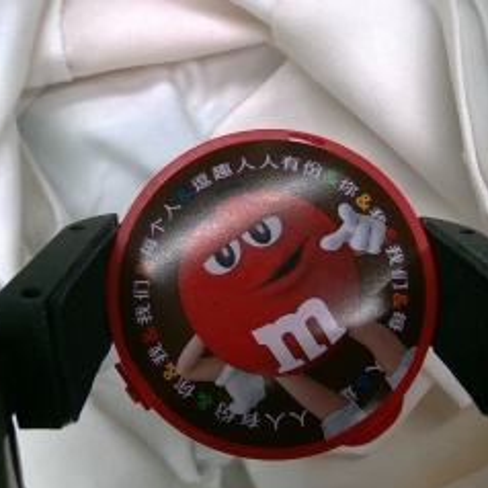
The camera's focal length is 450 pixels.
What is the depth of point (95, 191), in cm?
20.6
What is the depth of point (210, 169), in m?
0.079
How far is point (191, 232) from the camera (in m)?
0.079
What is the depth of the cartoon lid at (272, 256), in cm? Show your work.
Actual span ≈ 5.6 cm
Opposite edges: (272, 130), (272, 458)
Span in pixels = 458 − 130 = 328 px
Depth = focal length × actual span ÷ span in pixels = 450 × 5.6 ÷ 328 = 7.7 cm
